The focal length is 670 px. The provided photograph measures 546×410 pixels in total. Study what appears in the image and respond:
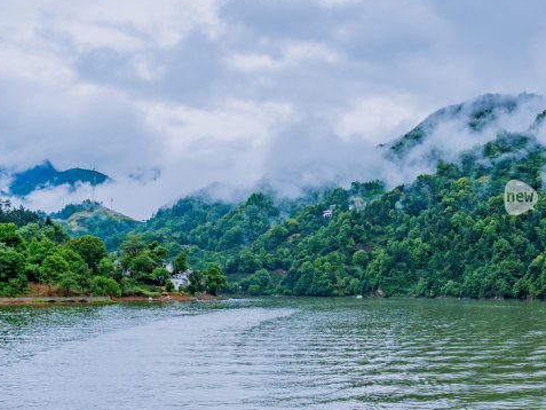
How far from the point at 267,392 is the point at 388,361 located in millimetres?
11868

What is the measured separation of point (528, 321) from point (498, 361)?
40.9 metres

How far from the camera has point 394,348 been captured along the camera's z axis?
44.2 metres

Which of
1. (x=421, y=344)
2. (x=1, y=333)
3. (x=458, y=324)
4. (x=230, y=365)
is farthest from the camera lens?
(x=458, y=324)

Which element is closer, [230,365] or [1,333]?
[230,365]

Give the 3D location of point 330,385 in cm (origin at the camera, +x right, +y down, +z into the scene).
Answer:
(250, 786, 2899)

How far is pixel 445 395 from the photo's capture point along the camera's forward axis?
25795mm

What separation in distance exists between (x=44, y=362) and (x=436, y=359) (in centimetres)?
2245

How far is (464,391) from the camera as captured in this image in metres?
26.6

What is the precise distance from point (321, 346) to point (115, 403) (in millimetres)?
22842

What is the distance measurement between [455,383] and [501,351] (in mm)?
13838

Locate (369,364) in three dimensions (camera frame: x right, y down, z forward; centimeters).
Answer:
(519, 862, 3579)

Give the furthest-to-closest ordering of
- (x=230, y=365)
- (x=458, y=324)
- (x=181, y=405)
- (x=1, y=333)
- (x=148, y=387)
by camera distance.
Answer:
(x=458, y=324), (x=1, y=333), (x=230, y=365), (x=148, y=387), (x=181, y=405)

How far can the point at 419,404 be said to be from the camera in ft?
79.5

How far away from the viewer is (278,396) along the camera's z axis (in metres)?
26.3

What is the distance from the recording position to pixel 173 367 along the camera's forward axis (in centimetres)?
3682

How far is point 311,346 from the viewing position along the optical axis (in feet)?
153

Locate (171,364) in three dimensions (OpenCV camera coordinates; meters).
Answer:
(-5.71, 9.01, 37.89)

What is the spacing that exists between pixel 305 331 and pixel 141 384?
32327 mm

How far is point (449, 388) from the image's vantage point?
27276mm

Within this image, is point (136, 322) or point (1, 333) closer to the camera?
point (1, 333)

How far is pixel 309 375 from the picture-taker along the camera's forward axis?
32199 mm

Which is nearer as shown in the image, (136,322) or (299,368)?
(299,368)
